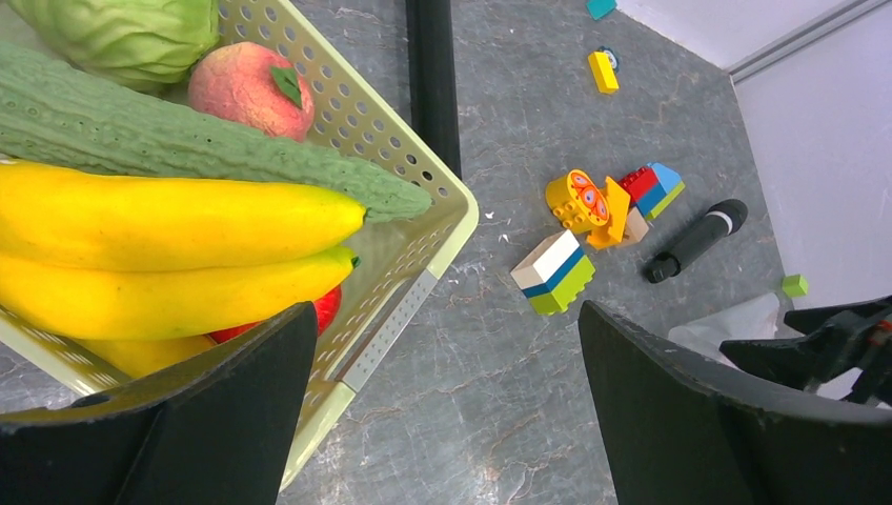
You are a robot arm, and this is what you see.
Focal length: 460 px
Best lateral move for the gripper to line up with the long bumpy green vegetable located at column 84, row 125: left.
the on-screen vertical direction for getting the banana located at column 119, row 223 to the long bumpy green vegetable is up
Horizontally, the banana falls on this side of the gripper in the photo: left
